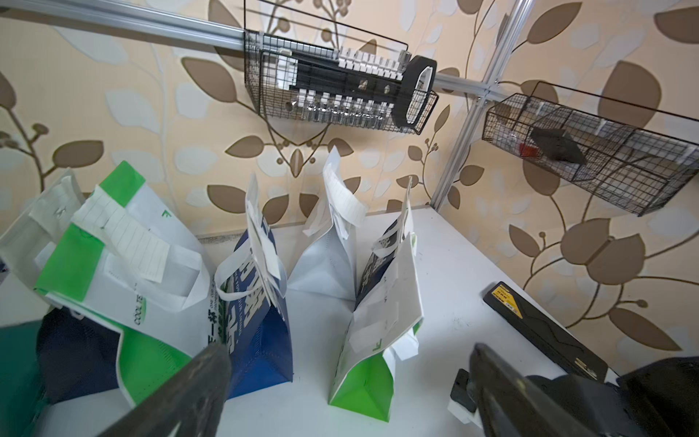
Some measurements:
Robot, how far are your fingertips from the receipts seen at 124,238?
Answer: 314mm
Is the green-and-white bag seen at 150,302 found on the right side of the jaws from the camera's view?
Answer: no
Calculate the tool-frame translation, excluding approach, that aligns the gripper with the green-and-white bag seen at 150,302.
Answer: left by 227mm, down by 119mm
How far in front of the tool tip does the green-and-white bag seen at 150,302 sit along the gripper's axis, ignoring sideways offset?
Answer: 146mm
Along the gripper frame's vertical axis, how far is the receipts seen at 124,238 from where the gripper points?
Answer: down by 57mm
